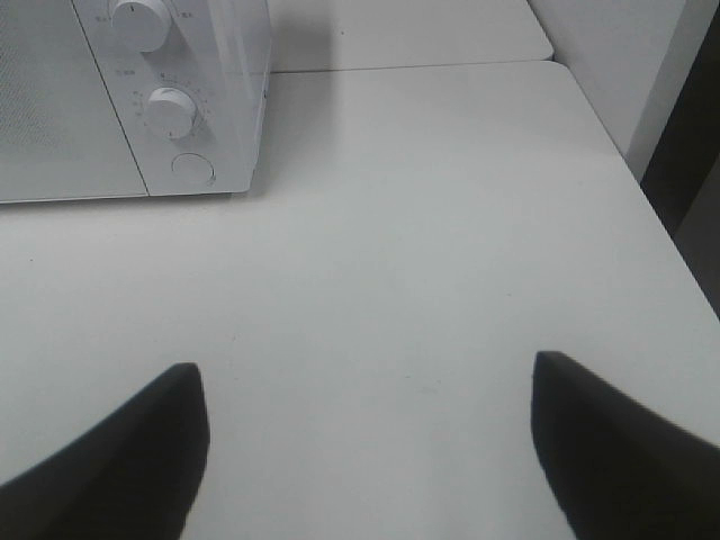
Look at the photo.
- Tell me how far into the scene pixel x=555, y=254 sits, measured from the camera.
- 18.8 in
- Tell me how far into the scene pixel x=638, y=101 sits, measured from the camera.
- 20.6 in
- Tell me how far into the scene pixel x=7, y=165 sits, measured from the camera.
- 19.1 in
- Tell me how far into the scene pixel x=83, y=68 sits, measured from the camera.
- 16.6 in
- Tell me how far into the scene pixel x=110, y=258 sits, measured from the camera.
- 18.4 in
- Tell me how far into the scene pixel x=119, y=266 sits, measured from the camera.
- 18.2 in
